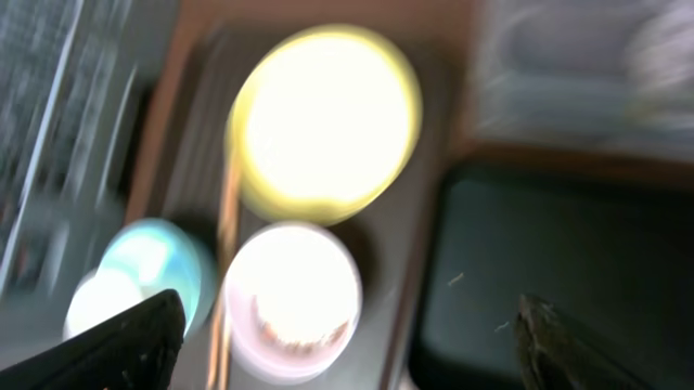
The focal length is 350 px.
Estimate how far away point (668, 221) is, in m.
0.266
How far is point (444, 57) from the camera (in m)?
0.332
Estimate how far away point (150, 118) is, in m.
0.415
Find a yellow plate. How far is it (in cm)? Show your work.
Location: (326, 113)
Edges: (246, 202), (398, 50)
Apparent span = √((398 - 246)² + (202 - 50)²) = 215 px
Physical span ≈ 21.5 cm
Depth = focal length × physical span / apparent span = 350 × 21.5 / 215 = 35.0 cm
